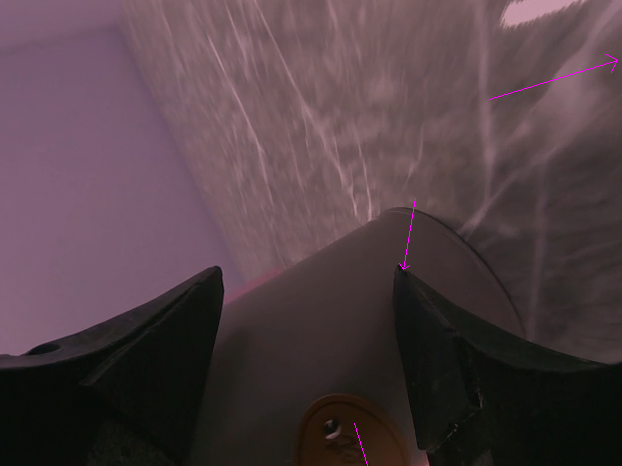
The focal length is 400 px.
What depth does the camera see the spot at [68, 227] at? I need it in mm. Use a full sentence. The spot at [68, 227] sits 731 mm from the camera.
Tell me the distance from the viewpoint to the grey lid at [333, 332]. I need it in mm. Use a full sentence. The distance between the lens and the grey lid at [333, 332] is 134 mm.
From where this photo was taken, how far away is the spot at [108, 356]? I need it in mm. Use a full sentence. The spot at [108, 356] lies at roughly 74 mm from the camera.
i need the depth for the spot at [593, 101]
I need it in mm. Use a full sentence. In camera coordinates, the spot at [593, 101] has a depth of 97 mm.
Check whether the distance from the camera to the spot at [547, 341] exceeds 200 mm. No
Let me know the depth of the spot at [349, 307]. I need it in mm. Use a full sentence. The distance between the lens and the spot at [349, 307] is 141 mm.
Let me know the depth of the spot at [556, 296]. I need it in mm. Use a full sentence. The distance between the lens and the spot at [556, 296] is 137 mm.
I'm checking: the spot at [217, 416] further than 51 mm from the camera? Yes
